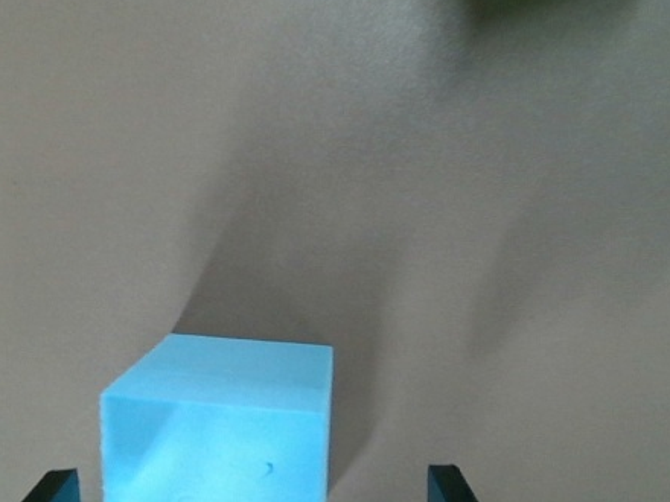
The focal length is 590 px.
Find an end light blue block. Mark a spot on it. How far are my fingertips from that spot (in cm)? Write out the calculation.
Where the fingertips would meet: pixel (254, 476), depth ≈ 16.4 cm
End light blue block: pixel (216, 423), depth ≈ 15.3 cm
Forward = object depth - fingertip depth = 15.3 - 16.4 = -1.1 cm
Right of the fingertips ≈ -0.9 cm
Down from the fingertips ≈ -1.8 cm
Straight-line distance = sqrt(forward^2 + right^2 + down^2) = sqrt((-1.1)^2 + (-0.9)^2 + (-1.8)^2) = 2.3 cm
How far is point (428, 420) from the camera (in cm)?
21.1
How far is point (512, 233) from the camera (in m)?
0.198
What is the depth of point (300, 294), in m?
0.210
